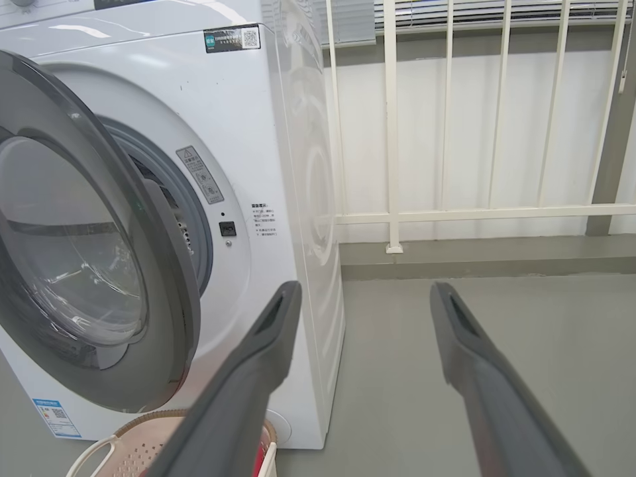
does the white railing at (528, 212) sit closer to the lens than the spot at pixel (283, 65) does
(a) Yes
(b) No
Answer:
(b) No
